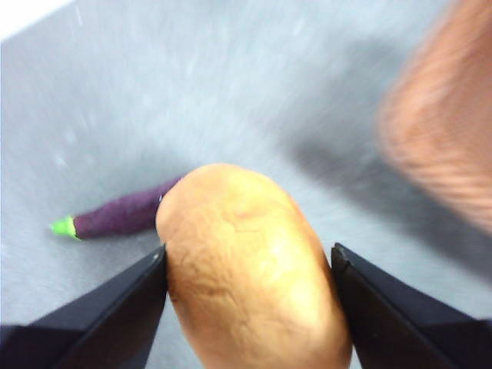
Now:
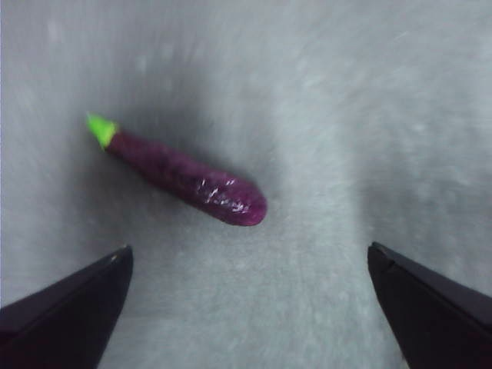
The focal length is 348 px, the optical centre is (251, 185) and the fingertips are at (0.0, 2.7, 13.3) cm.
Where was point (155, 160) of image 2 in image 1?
[115, 213]
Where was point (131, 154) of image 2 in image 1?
[95, 224]
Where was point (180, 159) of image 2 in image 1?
[131, 198]
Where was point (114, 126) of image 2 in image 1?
[71, 216]
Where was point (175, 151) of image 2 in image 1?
[127, 195]
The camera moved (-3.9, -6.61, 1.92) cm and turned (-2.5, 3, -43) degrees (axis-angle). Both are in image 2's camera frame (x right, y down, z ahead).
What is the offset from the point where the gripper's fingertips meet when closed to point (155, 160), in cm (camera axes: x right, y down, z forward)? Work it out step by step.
Match in image 1: (115, 213)
Lens distortion: small
Without the rotation = (115, 213) rotated by (2.5, -3, 43) degrees = (118, 90)
Disparity in y = 90 - 160 = -70 px
Pixels from centre = 90 - 185 = -95 px
Depth = (focal length × move down - pixels from centre × move ahead) / disparity = (348 × (-6.61) - (-95) × 1.92) / (-70) = (-2300.28 - (-182.4)) / (-70) = -2117.88 / (-70) = 30.3 cm
Right of the camera = (x - centre x) × depth / focal length = (155 - 251) × 30.3 / 348 = -8.4 cm
Down from the camera = (y - centre y) × depth / focal length = (160 - 185) × 30.3 / 348 = -2.2 cm
From the fingertips = (right, down, depth) - fingertips = (-8.4, -2.2, 30.3) - (0.0, 2.7, 13.3) = (-8.4, -4.9, 17.0) cm
Would closing now pinch that exact spot? no
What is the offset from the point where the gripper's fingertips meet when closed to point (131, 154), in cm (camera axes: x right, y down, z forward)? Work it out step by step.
Match in image 1: (95, 224)
Lens distortion: small
Without the rotation = (95, 224) rotated by (2.5, -3, 43) degrees = (95, 84)
Disparity in y = 84 - 154 = -70 px
Pixels from centre = 84 - 185 = -101 px
Depth = (focal length × move down - pixels from centre × move ahead) / disparity = (348 × (-6.61) - (-101) × 1.92) / (-70) = (-2300.28 - (-193.92)) / (-70) = -2106.36 / (-70) = 30.1 cm
Right of the camera = (x - centre x) × depth / focal length = (131 - 251) × 30.1 / 348 = -10.4 cm
Down from the camera = (y - centre y) × depth / focal length = (154 - 185) × 30.1 / 348 = -2.7 cm
From the fingertips = (right, down, depth) - fingertips = (-10.4, -2.7, 30.1) - (0.0, 2.7, 13.3) = (-10.4, -5.4, 16.8) cm
Would closing now pinch that exact spot? no
